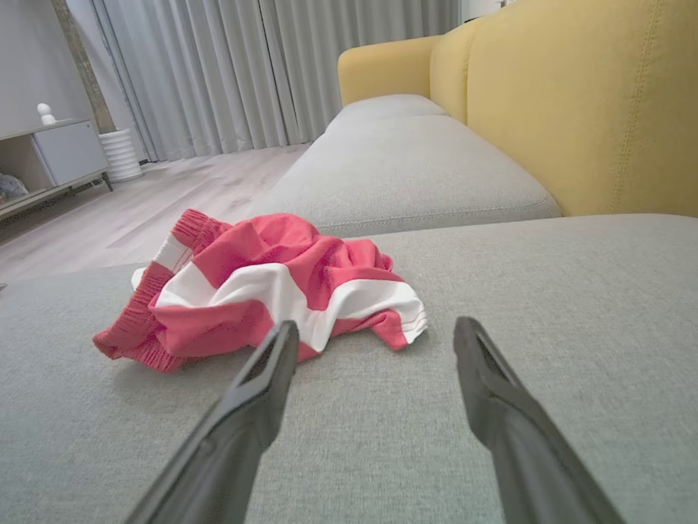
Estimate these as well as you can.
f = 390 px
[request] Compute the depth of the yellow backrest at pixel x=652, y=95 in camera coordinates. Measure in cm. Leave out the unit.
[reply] 48.4
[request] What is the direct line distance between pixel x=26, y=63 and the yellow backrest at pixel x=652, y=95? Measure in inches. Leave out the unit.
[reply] 140.4
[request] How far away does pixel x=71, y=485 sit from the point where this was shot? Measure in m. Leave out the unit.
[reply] 0.200
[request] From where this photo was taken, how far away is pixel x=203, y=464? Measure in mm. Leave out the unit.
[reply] 67
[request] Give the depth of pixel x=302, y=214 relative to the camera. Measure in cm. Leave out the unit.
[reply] 67.4
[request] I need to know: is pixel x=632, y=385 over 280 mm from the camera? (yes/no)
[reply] No
